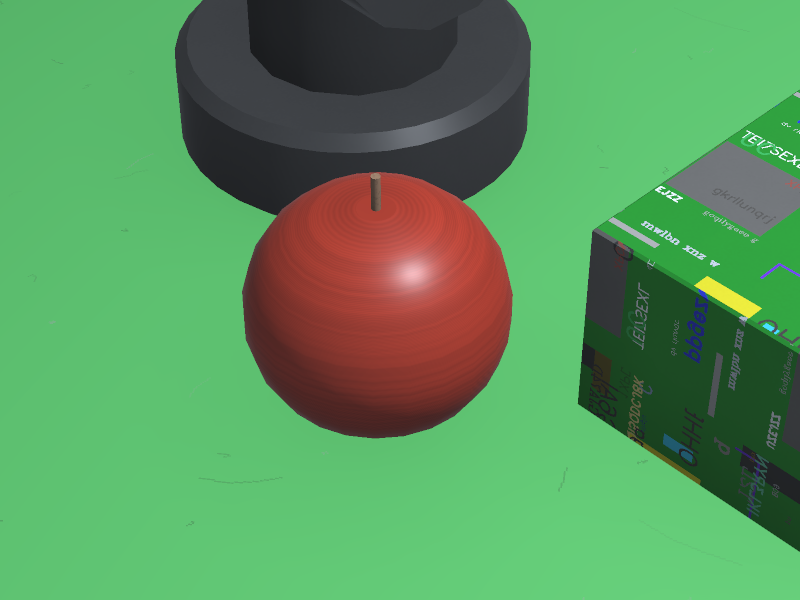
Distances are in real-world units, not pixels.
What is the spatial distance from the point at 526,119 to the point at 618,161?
0.032 m

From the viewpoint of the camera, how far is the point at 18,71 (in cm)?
63.0

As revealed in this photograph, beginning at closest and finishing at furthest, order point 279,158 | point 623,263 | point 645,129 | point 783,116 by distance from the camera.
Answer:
point 623,263, point 783,116, point 279,158, point 645,129

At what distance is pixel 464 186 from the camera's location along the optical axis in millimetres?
568

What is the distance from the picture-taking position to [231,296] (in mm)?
545

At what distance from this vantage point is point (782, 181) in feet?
1.584

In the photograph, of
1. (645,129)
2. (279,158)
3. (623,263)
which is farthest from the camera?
(645,129)

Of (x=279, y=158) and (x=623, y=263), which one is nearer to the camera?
(x=623, y=263)

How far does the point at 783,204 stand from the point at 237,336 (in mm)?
158

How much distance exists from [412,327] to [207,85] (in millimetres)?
140

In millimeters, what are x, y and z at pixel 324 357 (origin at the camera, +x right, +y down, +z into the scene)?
(-19, 14, 463)

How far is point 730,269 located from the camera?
45.7 cm

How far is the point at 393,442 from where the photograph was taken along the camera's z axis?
50.1cm

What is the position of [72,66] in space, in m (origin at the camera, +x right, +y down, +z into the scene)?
(-0.110, -0.079, 0.633)

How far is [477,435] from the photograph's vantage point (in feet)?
1.648

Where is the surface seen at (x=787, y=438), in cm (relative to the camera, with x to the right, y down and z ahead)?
(9.4, 3.3, 45.3)

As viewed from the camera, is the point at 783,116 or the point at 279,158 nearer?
the point at 783,116

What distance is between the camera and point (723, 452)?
47.4 cm

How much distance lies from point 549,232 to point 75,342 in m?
0.145

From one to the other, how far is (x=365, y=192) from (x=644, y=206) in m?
0.071

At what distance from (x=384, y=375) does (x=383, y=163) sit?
4.11 inches

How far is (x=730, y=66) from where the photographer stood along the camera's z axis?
63.2 centimetres

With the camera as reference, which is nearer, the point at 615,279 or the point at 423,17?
the point at 615,279
